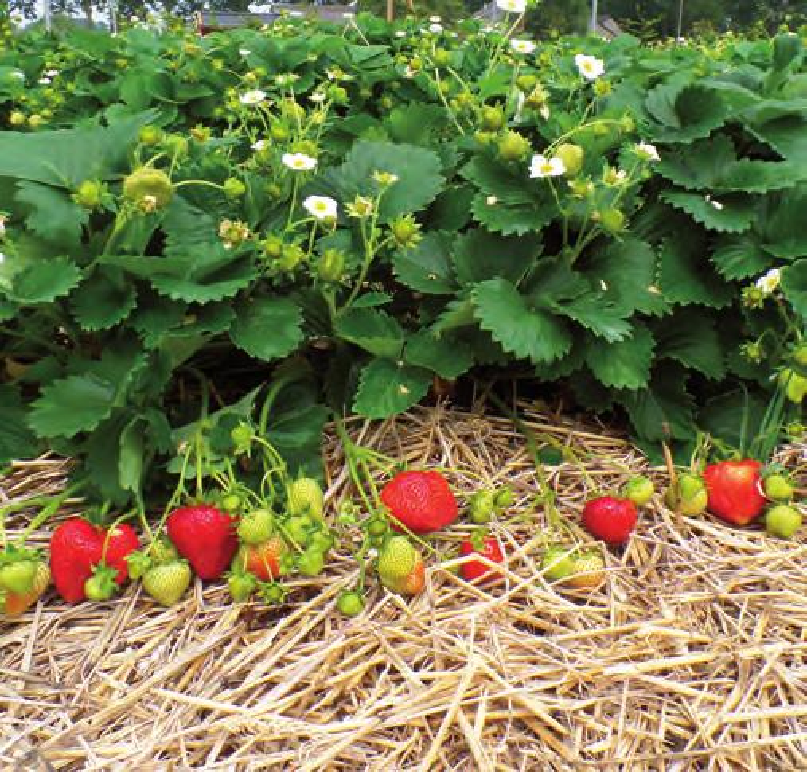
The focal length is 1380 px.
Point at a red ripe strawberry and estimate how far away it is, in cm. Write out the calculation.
Pixel: (88, 554)
Endpoints: (53, 573), (134, 530)
Size in pixels = √((134 − 53)² + (573 − 530)²) = 92 px
Actual size ≈ 4.8 cm
Distance from the camera = focal length × actual size ÷ size in pixels = 1380 × 4.8 ÷ 92 = 72.0 cm
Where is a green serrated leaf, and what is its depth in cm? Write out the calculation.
Pixel: (392, 161)
Endpoints: (311, 183), (441, 177)
Size in pixels = √((441 − 311)² + (183 − 177)²) = 130 px
Actual size ≈ 7.9 cm
Distance from the camera = focal length × actual size ÷ size in pixels = 1380 × 7.9 ÷ 130 = 83.9 cm
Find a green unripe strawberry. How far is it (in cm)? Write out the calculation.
Pixel: (400, 567)
Endpoints: (390, 538), (413, 594)
Size in pixels = √((413 − 390)² + (594 − 538)²) = 61 px
Actual size ≈ 3.1 cm
Distance from the camera = focal length × actual size ÷ size in pixels = 1380 × 3.1 ÷ 61 = 70.1 cm
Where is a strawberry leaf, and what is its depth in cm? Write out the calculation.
Pixel: (519, 322)
Endpoints: (475, 290), (564, 354)
Size in pixels = √((564 − 475)² + (354 − 290)²) = 110 px
Actual size ≈ 6.1 cm
Distance from the camera = focal length × actual size ÷ size in pixels = 1380 × 6.1 ÷ 110 = 76.5 cm
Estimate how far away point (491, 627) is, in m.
0.711
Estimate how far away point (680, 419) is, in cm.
85.2
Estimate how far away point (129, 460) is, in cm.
73.5
